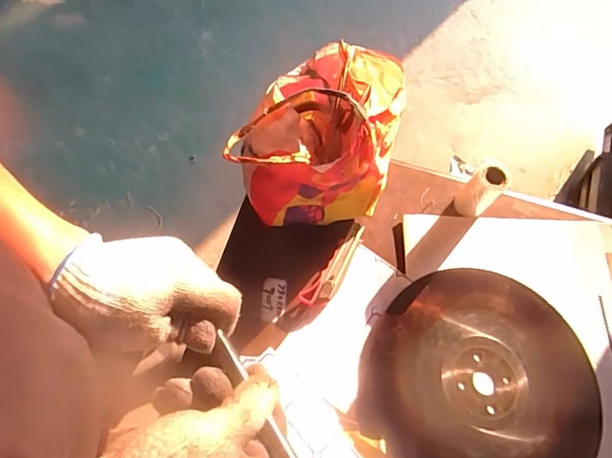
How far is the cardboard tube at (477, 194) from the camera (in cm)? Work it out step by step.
Edge pixels: (503, 168), (457, 215)
Actual size ≈ 9.8 cm
Size in pixels = √((503 − 457)² + (215 − 168)²) = 66 px
Focal length ≈ 460 px
Distance from the camera = focal length × actual size / size in pixels = 460 × 9.8 / 66 = 68.3 cm
